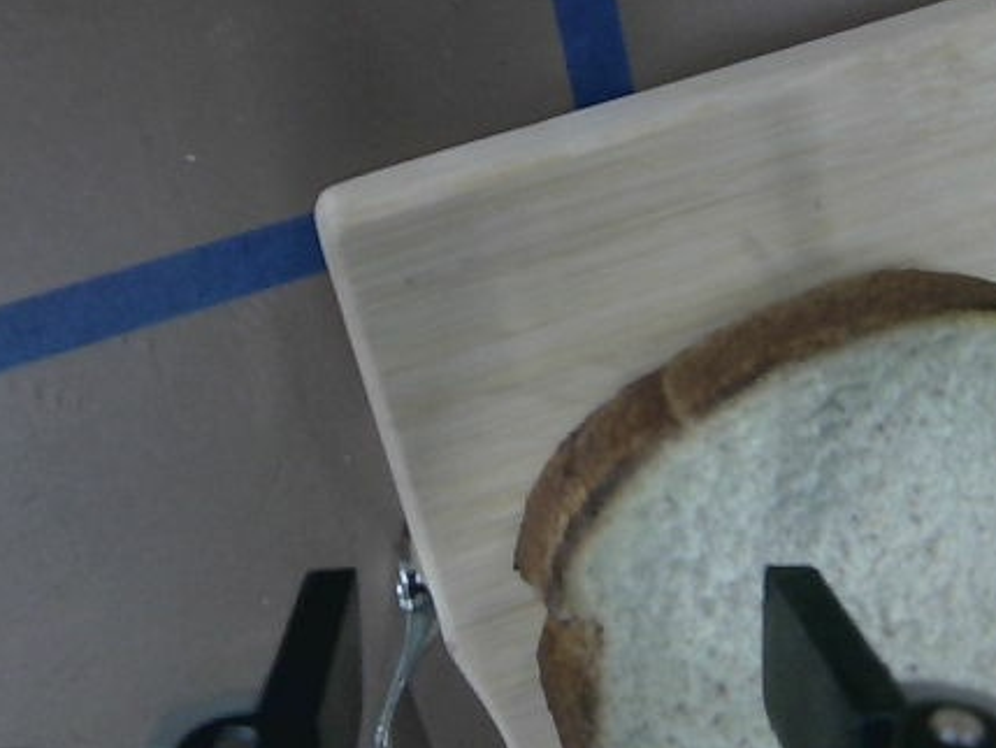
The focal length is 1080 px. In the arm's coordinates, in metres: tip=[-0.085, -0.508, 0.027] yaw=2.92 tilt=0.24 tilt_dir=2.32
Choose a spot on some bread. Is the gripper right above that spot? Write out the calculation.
Bread: at (883, 430)
Where the gripper would land: (550, 605)
Gap right in the picture ≈ 0.055 m
Gap up in the picture ≈ 0.022 m
Picture right, in the arm's axes = (cos(yaw), sin(yaw)) = (cos(2.92), sin(2.92)) = (-0.976, 0.220)
Picture up, in the arm's axes = (-sin(yaw), cos(yaw)) = (-0.220, -0.976)
Move = gap right * picture right + gap up * picture up = 0.055 * (-0.976, 0.220) + 0.022 * (-0.220, -0.976) = (-0.059, -0.009) m
New position = tip + move = (-0.085, -0.508) + (-0.059, -0.009) = (-0.144, -0.517) m
Length of the move = sqrt((-0.059)^2 + (-0.009)^2) = 0.060 m
Lined up (within 0.02 m)? 0.060 >= 0.02, so no
